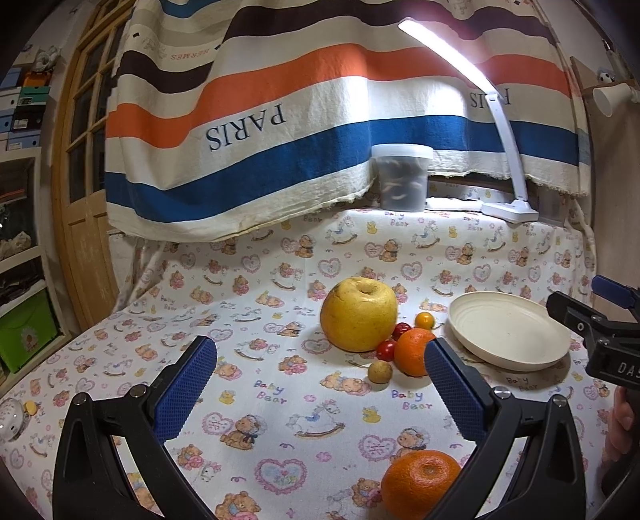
In the comparison between the empty cream plate @ (508, 336) and the bear-print cloth @ (280, 400), the closer to the camera is the bear-print cloth.
From the bear-print cloth @ (280, 400) to the brown longan @ (380, 371) it is 9.7 centimeters.
The depth of the lidded plastic tub @ (402, 176) is 34.6 centimeters.
Of the brown longan @ (380, 371) and the lit white desk lamp @ (508, 208), the camera is closer to the brown longan.
Going straight from the lidded plastic tub @ (402, 176) to the spot at pixel (204, 279) covers 38.1 centimeters.
